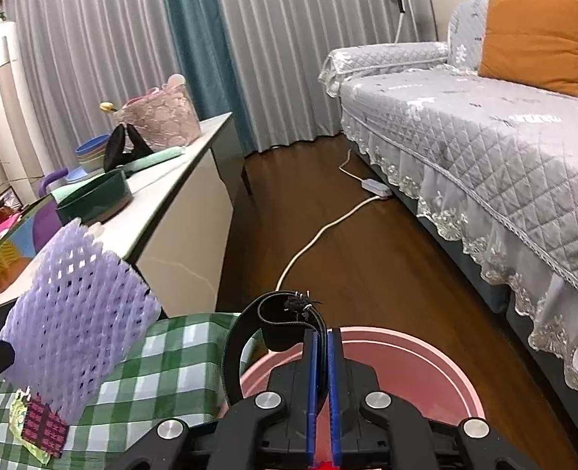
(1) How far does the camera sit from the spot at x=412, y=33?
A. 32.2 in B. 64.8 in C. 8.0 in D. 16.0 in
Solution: B
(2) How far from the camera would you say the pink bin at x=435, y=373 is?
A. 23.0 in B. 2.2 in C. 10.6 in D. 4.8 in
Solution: C
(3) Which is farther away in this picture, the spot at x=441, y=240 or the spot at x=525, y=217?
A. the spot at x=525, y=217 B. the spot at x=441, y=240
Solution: B
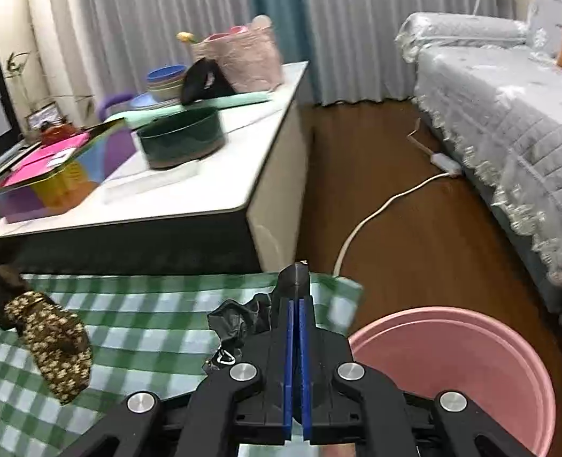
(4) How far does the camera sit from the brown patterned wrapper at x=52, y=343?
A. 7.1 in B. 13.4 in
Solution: A
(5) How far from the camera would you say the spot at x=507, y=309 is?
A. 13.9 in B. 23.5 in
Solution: B
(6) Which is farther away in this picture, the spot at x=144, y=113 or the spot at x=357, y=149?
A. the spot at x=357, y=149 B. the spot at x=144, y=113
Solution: A
